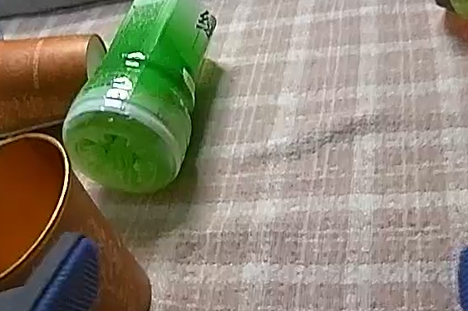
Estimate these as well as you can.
Which side edge of the image, left or right, would the jar reach if pushed sideways along the longest route out?
A. left
B. right
B

Reading the photo left to right like a line of English text, do you come to the jar before or after the photo's centre?
A. after
B. before
B

